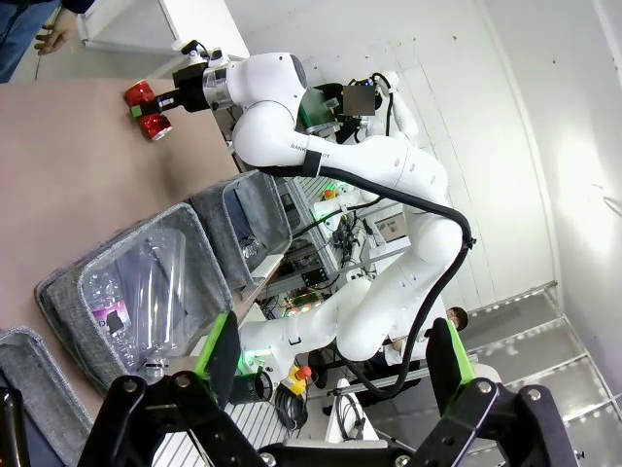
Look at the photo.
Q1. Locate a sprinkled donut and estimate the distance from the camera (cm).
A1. I don't see the sprinkled donut anywhere in the frame.

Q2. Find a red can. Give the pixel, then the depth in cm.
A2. (141,93), 61 cm

